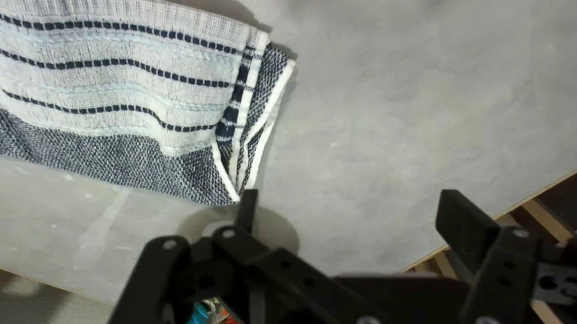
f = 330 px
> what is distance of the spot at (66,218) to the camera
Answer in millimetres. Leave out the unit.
379
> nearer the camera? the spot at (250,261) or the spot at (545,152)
spot at (250,261)
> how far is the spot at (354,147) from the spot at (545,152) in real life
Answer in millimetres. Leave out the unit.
211
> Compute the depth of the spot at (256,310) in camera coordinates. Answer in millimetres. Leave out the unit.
98
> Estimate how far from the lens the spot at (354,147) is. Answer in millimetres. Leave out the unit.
341
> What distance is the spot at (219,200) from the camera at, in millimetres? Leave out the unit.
340
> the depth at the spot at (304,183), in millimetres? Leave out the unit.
368
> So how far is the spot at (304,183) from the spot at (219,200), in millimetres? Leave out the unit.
94
